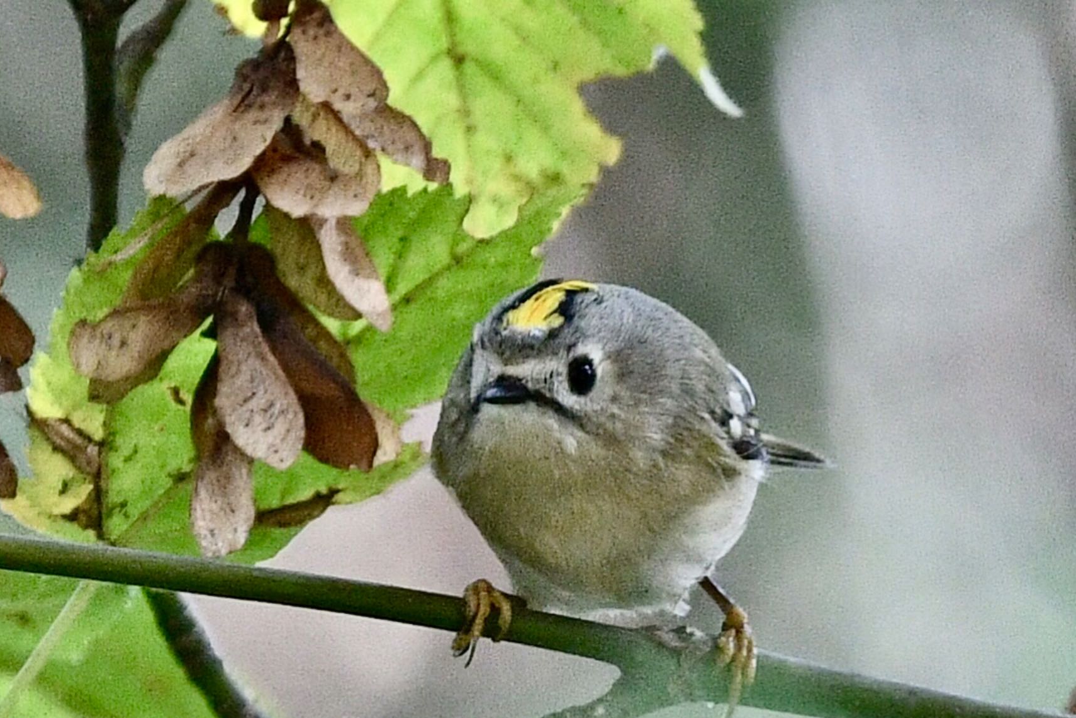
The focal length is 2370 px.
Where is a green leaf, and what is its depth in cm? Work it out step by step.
Location: (165, 424)
Edges: (30, 458), (528, 261)
Span in pixels = √((528 - 30)² + (458 - 261)²) = 536 px
Actual span ≈ 7.1 cm
Depth = focal length · actual span / span in pixels = 2370 · 7.1 / 536 = 31.4 cm
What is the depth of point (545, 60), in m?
0.326
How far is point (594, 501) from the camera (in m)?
0.434
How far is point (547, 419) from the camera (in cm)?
44.1
